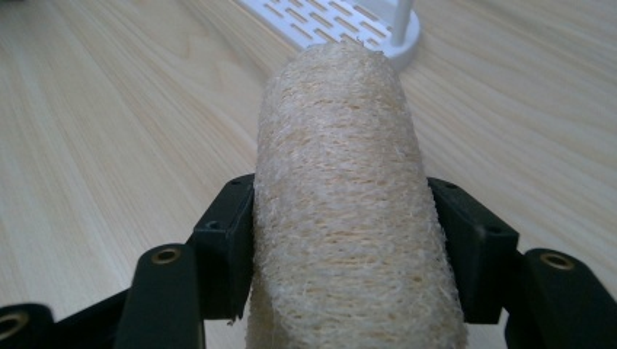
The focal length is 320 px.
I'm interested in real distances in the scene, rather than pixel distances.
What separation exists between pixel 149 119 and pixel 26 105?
0.280 feet

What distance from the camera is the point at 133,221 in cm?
15.5

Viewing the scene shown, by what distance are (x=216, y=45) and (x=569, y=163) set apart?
8.53 inches

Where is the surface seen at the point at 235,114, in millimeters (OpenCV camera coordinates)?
(-42, -36, 183)

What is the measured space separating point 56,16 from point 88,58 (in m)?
0.064

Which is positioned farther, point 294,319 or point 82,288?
point 82,288

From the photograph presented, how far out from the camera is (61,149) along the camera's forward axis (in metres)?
0.180

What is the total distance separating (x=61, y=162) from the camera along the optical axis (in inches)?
6.90

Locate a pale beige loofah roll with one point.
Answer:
(342,197)

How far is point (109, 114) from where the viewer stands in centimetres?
18.9

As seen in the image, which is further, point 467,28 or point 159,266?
point 467,28

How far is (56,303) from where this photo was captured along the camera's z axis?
0.456 ft

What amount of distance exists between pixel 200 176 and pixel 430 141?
122 millimetres

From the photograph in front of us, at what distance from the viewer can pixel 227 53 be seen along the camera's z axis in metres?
0.208

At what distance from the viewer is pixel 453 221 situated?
0.077m

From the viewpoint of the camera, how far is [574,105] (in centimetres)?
17.3

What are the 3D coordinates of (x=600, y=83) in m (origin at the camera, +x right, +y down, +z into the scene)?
(0.167, -0.053, 0.179)

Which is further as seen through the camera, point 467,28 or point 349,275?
point 467,28
